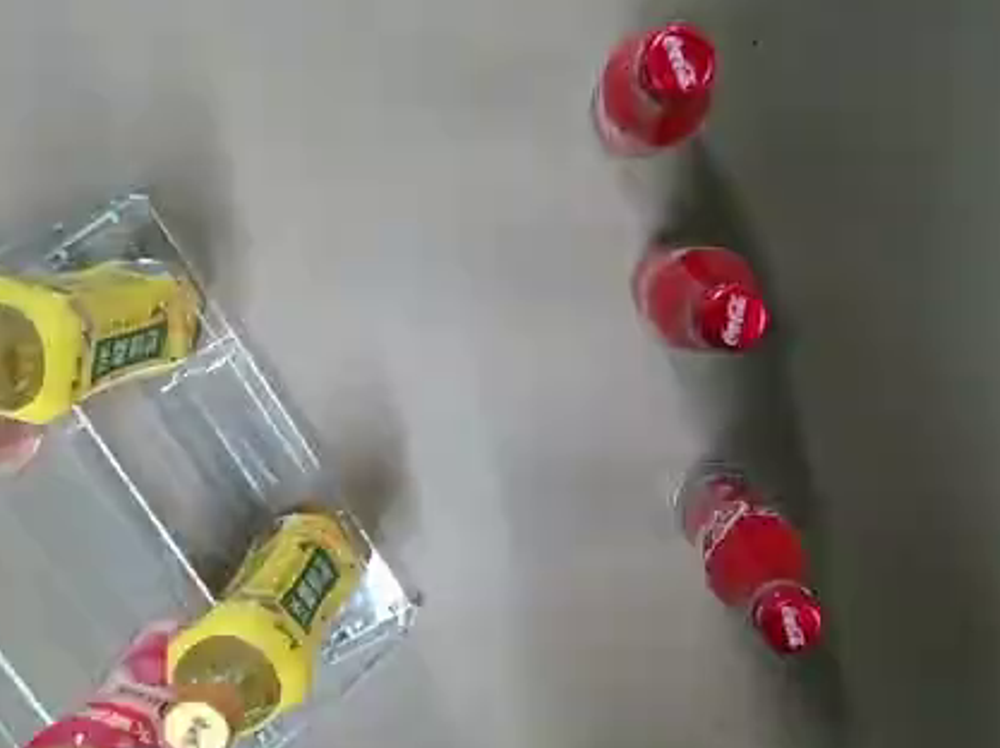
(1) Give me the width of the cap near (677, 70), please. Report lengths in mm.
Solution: 29 millimeters
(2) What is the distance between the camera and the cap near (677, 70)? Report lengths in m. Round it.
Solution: 0.38 meters
